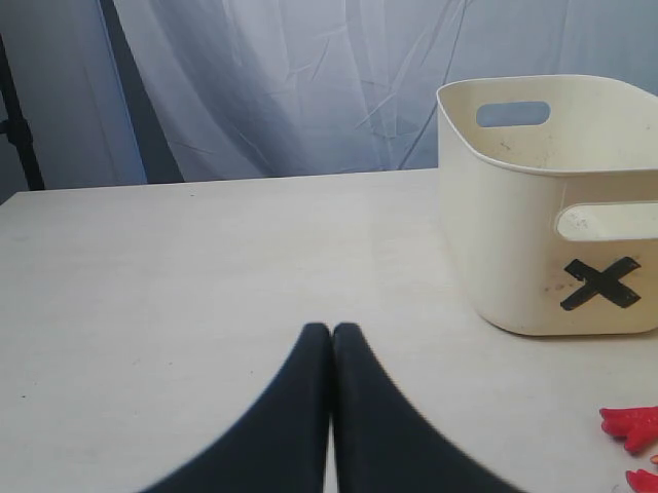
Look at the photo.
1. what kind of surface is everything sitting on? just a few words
a plain, pale tabletop
2. Of point (x=203, y=37) and point (x=582, y=130), which one is farther from the camera?
Point (x=203, y=37)
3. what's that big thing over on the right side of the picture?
it's a cream-coloured bin or basket with an open top.
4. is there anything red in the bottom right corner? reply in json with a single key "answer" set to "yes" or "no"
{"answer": "yes"}
